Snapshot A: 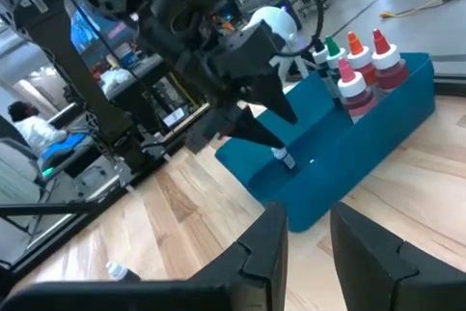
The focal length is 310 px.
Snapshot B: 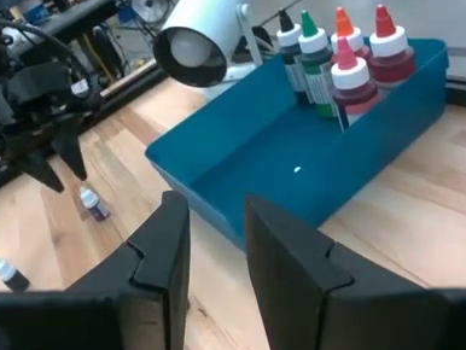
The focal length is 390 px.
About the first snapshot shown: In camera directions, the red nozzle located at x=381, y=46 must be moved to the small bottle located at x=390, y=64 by 9 millimetres right, 21 millimetres down and 0 millimetres forward.
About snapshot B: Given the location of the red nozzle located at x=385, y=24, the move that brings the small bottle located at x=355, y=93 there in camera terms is 29 millimetres right, 58 millimetres up and 8 millimetres forward.
